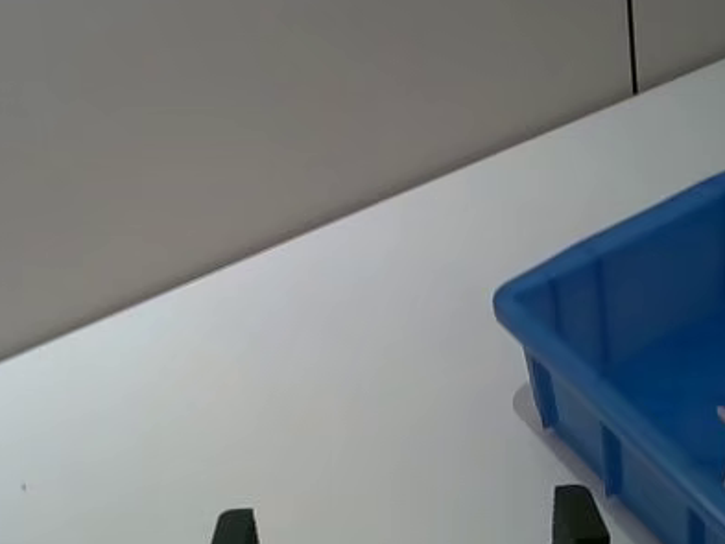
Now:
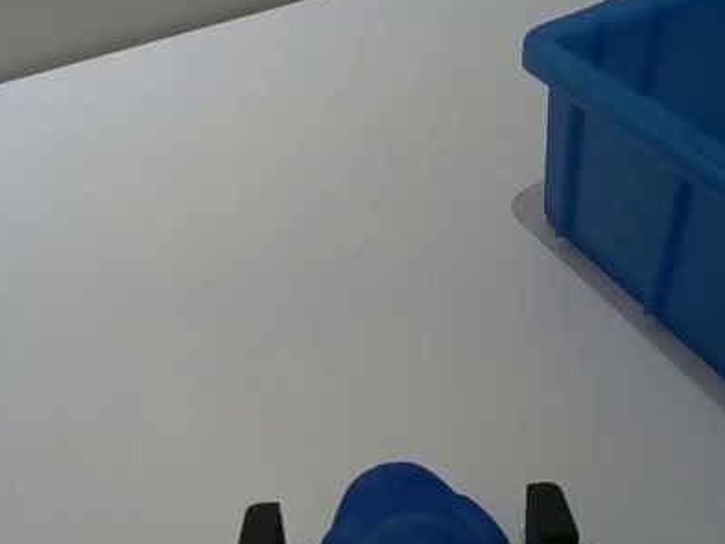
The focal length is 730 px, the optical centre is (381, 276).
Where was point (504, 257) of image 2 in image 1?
[505, 448]
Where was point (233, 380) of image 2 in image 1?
out of view
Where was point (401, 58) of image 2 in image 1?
[430, 265]
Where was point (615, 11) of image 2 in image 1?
[561, 266]
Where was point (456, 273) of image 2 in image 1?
[467, 464]
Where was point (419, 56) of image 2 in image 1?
[445, 262]
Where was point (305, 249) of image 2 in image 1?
[353, 448]
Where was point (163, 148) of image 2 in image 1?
[247, 362]
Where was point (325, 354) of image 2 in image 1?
[367, 539]
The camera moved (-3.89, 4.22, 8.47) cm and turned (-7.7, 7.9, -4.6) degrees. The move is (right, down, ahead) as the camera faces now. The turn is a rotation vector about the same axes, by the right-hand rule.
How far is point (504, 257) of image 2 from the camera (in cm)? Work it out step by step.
Same point in image 1: (505, 448)
Lens distortion: small
With the camera's turn undone = (505, 448) rotated by (7.7, -7.9, 4.6) degrees = (392, 351)
Disparity in x = 392 - 504 = -112 px
Pixels from centre = 392 - 381 = 11 px
Depth = (focal length * move right - pixels from centre * move ahead) / disparity = (730 * (-3.89) - 11 * 8.47) / (-112) = (-2839.7 - 93.17) / (-112) = -2932.87 / (-112) = 26.2 cm
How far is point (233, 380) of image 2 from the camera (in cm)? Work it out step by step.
Same point in image 1: out of view, so can't triangulate
Estimated depth ≈ 22.7 cm
